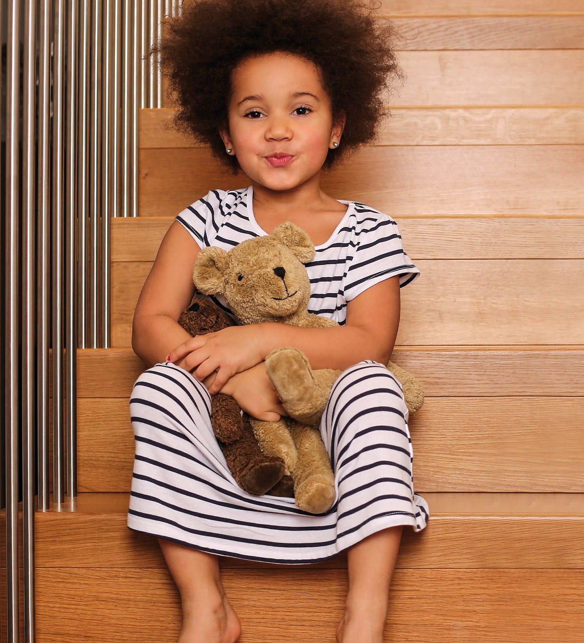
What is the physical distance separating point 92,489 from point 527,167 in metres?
1.07

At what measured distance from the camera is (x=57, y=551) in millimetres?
975

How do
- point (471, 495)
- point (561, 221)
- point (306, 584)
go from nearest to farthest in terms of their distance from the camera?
1. point (306, 584)
2. point (471, 495)
3. point (561, 221)

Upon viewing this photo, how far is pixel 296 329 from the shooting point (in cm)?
103

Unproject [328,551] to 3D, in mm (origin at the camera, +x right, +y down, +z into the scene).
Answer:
(43, 274, 909)

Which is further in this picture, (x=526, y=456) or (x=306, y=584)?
(x=526, y=456)

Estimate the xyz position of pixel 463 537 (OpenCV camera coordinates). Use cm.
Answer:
(21, 27, 94)

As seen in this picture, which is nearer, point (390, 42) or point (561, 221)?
point (561, 221)

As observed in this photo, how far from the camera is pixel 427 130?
1633mm

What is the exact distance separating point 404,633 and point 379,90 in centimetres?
91

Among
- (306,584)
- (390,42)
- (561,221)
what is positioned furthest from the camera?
(390,42)

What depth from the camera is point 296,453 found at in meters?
0.97

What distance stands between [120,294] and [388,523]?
77 centimetres

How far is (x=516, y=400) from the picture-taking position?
1137 mm

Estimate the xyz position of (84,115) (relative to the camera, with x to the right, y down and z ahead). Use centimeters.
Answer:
(-36, -36, 134)

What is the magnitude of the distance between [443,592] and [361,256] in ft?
1.64

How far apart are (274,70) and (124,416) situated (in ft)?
1.93

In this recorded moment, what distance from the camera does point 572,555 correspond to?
94 centimetres

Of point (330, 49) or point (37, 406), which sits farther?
point (330, 49)

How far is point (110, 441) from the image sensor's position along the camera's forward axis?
1147 mm

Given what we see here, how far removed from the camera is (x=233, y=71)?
127cm

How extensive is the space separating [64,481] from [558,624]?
0.70 m

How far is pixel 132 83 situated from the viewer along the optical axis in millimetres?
1628
